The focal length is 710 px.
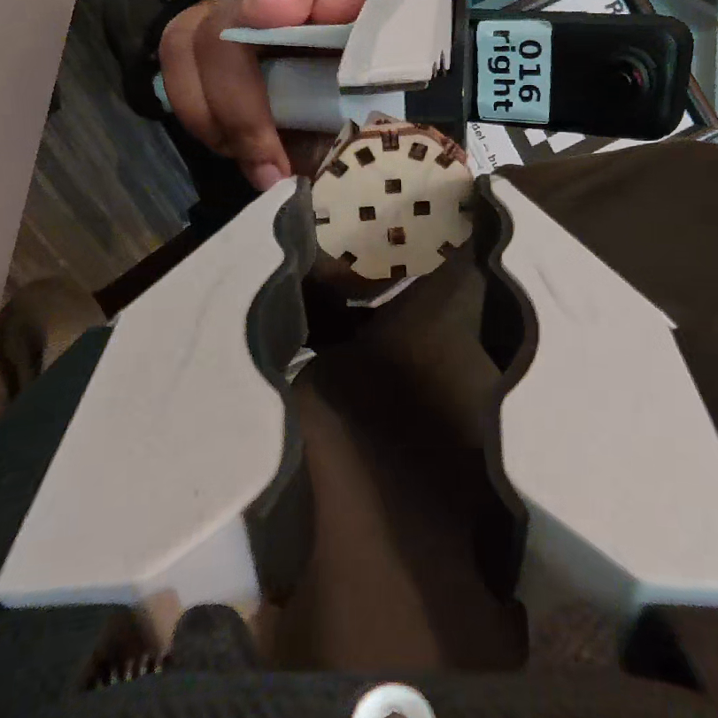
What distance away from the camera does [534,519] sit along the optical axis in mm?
72

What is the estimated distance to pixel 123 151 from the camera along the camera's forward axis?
8.112 ft

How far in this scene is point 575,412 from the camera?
8.1 centimetres

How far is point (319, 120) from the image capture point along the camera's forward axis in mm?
234

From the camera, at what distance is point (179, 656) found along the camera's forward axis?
0.064 m

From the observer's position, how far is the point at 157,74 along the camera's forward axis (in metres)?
0.249
